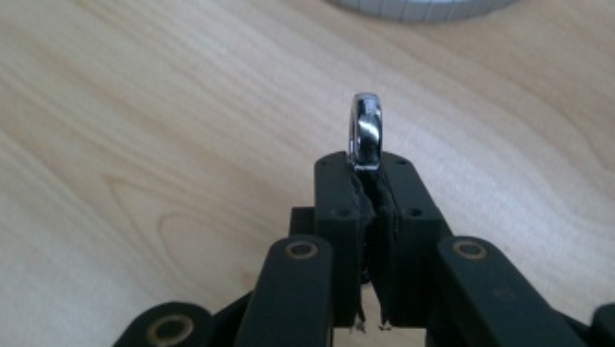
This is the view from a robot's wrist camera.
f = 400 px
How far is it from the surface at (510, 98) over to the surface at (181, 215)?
Approx. 15.0 cm.
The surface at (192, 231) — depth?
Approx. 16.9 cm.
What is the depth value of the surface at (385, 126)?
Approx. 17.3 cm.
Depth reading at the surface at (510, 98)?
Approx. 17.2 cm.
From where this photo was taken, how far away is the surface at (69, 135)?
Approx. 17.9 cm.
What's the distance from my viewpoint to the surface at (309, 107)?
Approx. 17.6 cm.
